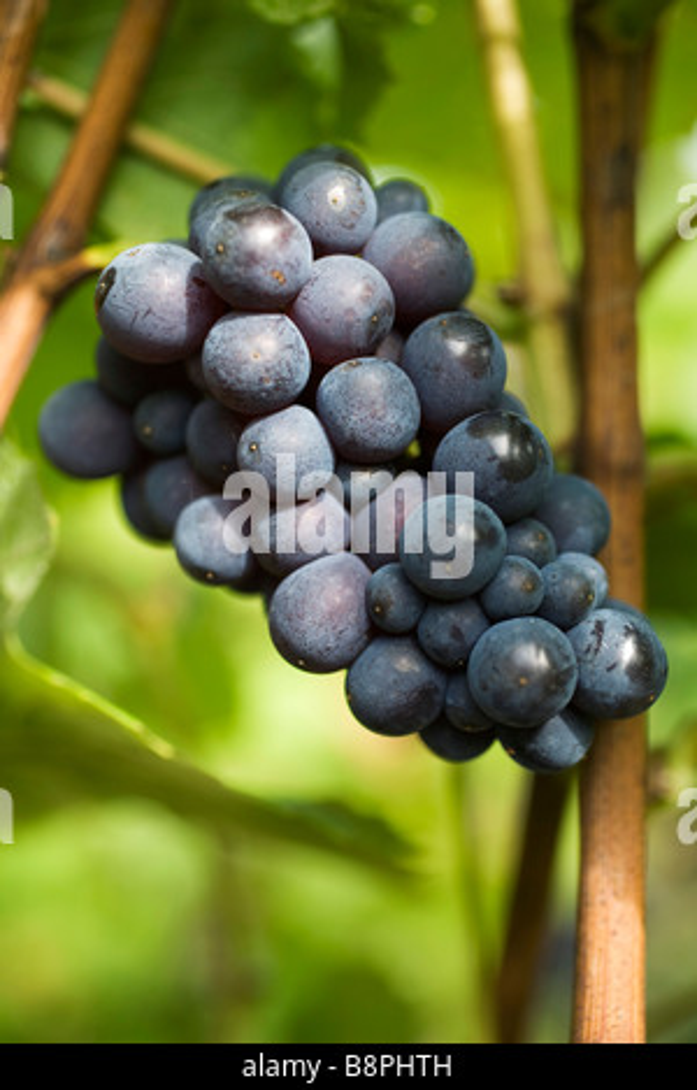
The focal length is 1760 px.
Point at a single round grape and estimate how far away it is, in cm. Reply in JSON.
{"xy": [156, 303], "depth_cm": 24.6}
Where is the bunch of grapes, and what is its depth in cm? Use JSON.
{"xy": [361, 463], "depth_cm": 25.1}
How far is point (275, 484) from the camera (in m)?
0.245
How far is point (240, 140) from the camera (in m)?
0.337
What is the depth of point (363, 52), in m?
0.332
